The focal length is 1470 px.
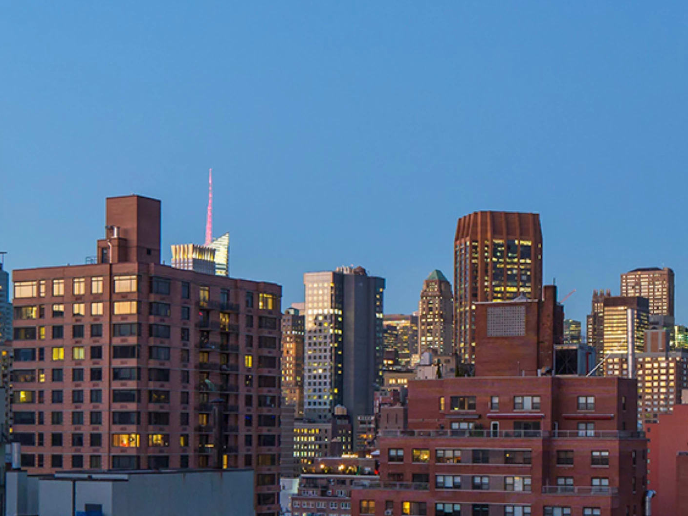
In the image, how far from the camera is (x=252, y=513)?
5002cm

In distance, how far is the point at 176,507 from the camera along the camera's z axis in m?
47.1

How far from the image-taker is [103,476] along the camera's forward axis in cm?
4690

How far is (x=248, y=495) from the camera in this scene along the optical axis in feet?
163

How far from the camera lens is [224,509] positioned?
49.2 meters
